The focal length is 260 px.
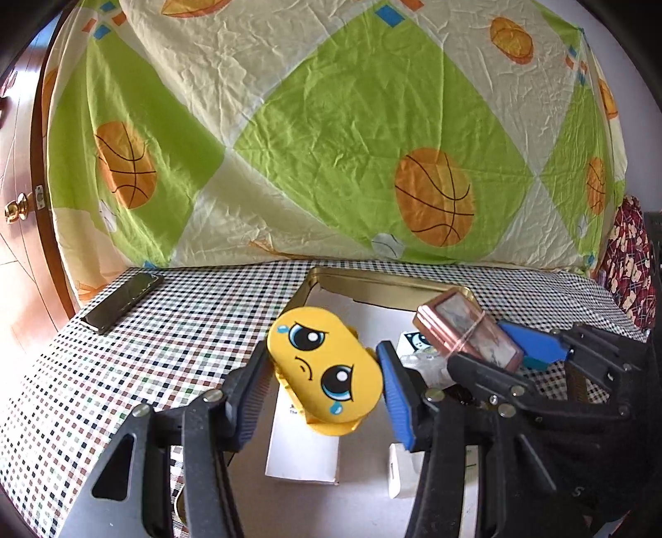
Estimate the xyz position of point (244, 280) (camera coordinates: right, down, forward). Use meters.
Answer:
(-0.121, -0.003, 0.372)

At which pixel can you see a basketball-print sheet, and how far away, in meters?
(331, 123), 0.295 meters

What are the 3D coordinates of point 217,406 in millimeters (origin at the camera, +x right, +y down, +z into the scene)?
(-34, 40, 70)

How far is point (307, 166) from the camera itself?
328 millimetres

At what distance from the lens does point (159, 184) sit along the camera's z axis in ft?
1.043

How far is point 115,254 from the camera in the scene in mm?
374

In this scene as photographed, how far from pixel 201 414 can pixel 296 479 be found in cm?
8.3

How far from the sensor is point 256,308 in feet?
1.021

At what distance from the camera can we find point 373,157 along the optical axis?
0.321m

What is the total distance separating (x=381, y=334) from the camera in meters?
0.262

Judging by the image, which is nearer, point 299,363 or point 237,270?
point 299,363

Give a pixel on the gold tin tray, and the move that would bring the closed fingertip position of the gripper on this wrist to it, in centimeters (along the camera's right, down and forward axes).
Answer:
(351, 278), offset (3.4, -4.0, 16.9)

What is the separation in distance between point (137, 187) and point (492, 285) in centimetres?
62.5

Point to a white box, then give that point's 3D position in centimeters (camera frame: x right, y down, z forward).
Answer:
[301, 447], at (-1.2, 9.2, 12.0)

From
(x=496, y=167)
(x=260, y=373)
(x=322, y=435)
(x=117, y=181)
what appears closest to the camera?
(x=260, y=373)

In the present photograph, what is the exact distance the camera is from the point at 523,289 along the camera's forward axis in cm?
36.6

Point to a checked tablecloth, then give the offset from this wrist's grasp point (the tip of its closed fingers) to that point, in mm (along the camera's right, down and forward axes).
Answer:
(165,351), offset (-171, 40, 97)

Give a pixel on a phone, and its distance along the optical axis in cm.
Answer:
[122, 302], 29.1 cm

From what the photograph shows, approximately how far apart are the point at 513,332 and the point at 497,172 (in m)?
0.346

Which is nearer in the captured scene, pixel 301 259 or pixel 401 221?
pixel 401 221

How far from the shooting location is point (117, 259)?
380mm

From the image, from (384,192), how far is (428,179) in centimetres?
7.4
